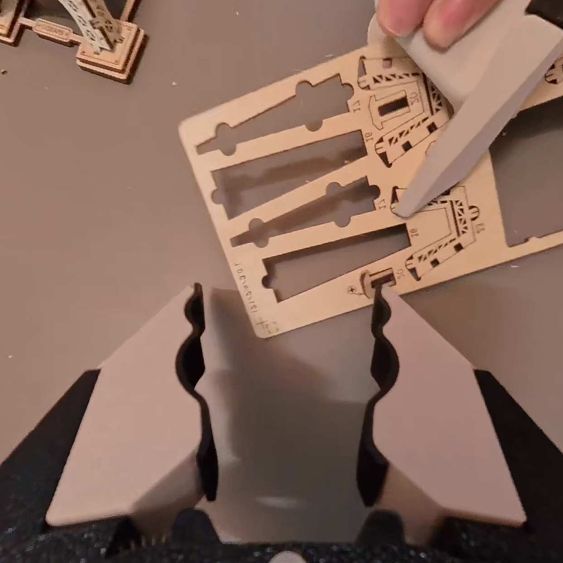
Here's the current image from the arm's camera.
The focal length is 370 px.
range to point (2, 283)	7 inches
estimated depth of point (251, 538)	6 inches
lens-to-wooden parts sheet at (326, 215) distance	7 inches
